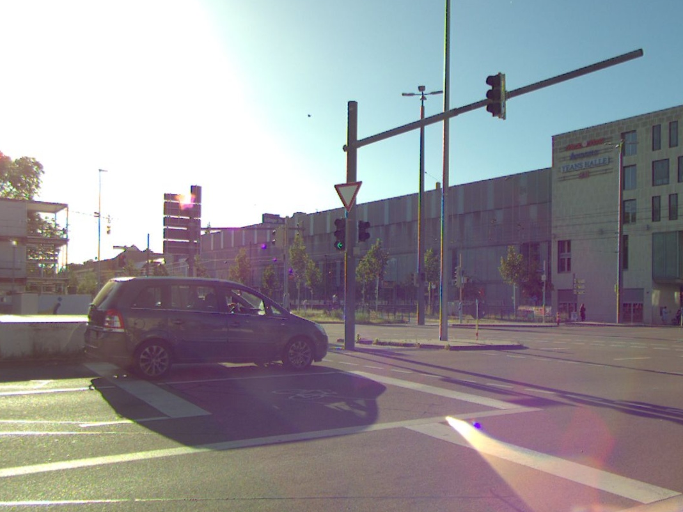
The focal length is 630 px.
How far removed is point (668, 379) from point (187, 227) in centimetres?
2579

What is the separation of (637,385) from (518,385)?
2.05 metres

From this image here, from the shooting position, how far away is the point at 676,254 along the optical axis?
211ft

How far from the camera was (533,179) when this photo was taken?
77.7m

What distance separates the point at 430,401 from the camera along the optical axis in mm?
8188

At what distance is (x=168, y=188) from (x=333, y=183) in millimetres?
18317

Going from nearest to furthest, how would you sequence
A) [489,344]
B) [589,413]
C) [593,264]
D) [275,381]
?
[589,413] → [275,381] → [489,344] → [593,264]

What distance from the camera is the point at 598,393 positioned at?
924 cm

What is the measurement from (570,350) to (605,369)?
4.17 meters

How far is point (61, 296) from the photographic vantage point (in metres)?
9.31

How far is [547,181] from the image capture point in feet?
250

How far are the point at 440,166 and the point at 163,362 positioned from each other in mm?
11785

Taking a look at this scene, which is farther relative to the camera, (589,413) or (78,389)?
(78,389)

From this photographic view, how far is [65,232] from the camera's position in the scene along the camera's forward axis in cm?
4707

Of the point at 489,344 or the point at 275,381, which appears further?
the point at 489,344

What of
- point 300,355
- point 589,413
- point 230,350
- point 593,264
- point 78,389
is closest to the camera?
point 589,413

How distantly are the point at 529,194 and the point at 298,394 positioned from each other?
73720 mm

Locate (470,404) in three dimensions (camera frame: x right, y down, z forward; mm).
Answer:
(1667, 1862, 8167)

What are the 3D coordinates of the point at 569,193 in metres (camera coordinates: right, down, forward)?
(25.92, -6.73, 73.43)

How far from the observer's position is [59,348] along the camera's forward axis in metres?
9.19

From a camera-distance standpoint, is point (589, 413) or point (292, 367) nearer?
point (589, 413)

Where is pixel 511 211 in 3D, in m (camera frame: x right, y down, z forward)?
(21.20, -5.24, 79.81)

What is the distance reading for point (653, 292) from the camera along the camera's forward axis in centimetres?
6652
